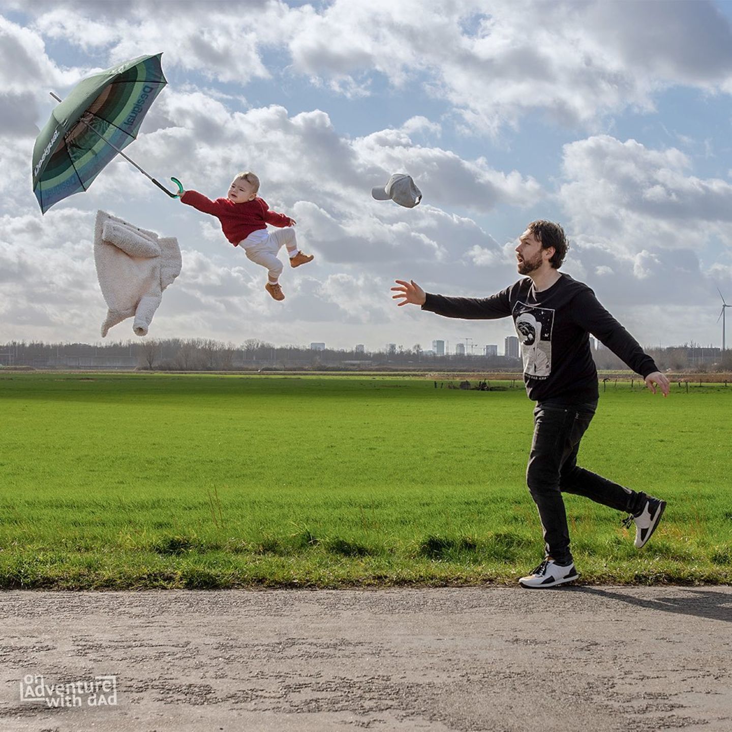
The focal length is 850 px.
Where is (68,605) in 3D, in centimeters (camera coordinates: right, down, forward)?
(-241, 194, 686)

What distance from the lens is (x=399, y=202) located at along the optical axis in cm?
526

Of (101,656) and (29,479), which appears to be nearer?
(101,656)

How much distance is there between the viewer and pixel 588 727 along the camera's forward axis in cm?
440

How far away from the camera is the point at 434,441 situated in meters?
37.6

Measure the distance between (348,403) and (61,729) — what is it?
65090mm

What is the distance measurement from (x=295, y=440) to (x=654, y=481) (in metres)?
18.2

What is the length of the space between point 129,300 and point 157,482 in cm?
1904

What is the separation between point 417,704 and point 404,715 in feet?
0.58

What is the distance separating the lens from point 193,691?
4.89 meters

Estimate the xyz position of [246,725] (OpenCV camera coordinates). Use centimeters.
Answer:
(-62, 187, 441)

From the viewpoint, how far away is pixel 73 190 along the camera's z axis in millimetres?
5254

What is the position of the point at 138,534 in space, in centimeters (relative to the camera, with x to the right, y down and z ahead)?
(-285, 210, 1060)

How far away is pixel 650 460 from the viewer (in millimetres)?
29750

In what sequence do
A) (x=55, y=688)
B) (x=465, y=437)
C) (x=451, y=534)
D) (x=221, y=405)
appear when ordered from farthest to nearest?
(x=221, y=405), (x=465, y=437), (x=451, y=534), (x=55, y=688)

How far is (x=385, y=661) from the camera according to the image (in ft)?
17.8

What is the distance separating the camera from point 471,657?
18.0 feet

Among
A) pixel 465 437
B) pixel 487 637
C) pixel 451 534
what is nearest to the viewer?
pixel 487 637

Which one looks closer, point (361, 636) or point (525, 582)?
point (361, 636)

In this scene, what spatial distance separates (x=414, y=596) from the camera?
7.16 meters

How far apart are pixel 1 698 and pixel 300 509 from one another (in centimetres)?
1005

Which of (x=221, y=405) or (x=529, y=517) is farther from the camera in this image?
(x=221, y=405)

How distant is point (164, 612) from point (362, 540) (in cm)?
347
